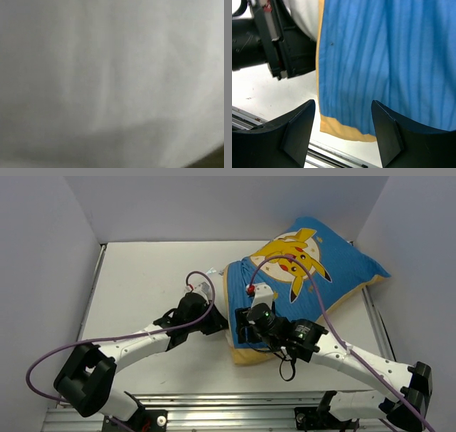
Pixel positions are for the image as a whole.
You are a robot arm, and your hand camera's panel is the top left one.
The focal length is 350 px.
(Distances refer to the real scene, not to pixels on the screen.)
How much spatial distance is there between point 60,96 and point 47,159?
0.018m

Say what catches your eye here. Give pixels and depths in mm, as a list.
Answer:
- white pillow (97, 67): 94 mm

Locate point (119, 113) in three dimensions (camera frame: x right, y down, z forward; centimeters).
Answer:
(0.2, 0.8, 9.5)

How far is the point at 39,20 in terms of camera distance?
94 mm

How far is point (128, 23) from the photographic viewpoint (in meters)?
0.095

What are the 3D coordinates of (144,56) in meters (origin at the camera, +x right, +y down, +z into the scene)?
(0.009, -0.007, 0.096)

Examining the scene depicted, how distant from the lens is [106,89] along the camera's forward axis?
0.308 feet

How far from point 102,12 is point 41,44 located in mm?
18

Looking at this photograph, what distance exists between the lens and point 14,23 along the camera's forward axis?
9.4cm

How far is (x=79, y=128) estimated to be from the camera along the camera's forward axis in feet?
0.304

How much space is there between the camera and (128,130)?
96mm

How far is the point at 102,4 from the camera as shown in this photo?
9.4 cm

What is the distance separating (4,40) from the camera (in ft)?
0.307
